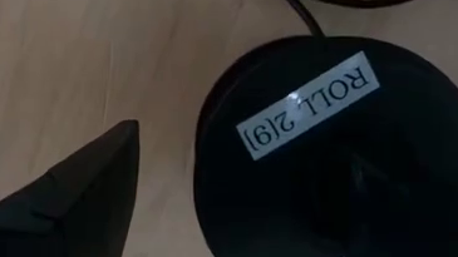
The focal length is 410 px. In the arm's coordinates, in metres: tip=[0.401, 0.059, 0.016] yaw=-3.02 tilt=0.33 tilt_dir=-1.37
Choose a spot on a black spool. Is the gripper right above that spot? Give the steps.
Black spool: pixel (339, 159)
Where the gripper would land: (228, 141)
Offset right in the picture ~ 0.023 m
Offset up in the picture ~ 0.000 m
Picture right, in the arm's axes = (cos(yaw), sin(yaw)) = (cos(-3.02), sin(-3.02)) = (-0.993, -0.121)
Picture up, in the arm's axes = (-sin(yaw), cos(yaw)) = (0.121, -0.993)
Move = offset right * picture right + offset up * picture up = 0.023 * (-0.993, -0.121) + 0.000 * (0.121, -0.993) = (-0.023, -0.003) m
New position = tip + move = (0.401, 0.059) + (-0.023, -0.003) = (0.378, 0.056) m
Length of the move = sqrt((-0.023)**2 + (-0.003)**2) = 0.023 m
Lined up (within 0.02 m)? 0.023 >= 0.02, so no
